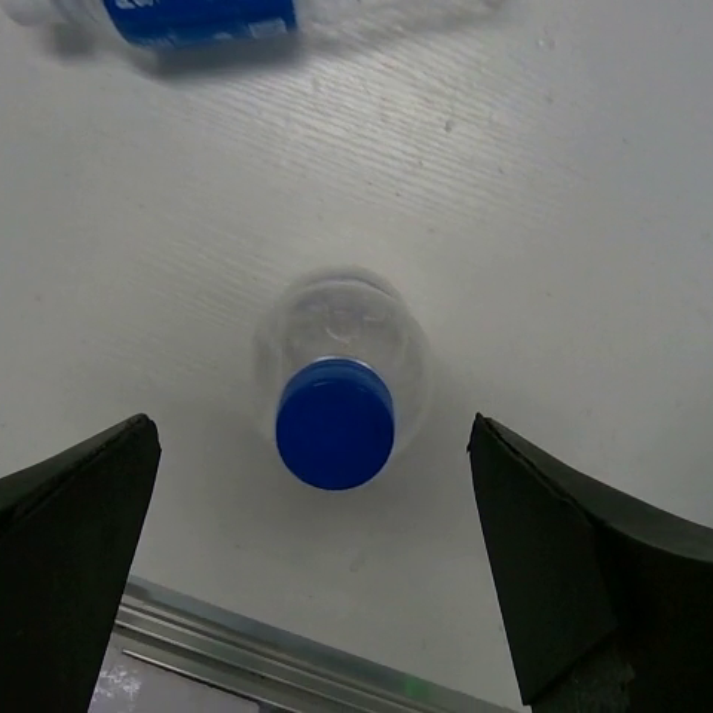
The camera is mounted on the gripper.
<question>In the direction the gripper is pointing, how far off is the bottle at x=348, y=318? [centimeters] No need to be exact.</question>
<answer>12 cm forward.</answer>
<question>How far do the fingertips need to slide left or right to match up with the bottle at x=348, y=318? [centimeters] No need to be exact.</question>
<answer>1 cm right or so.</answer>
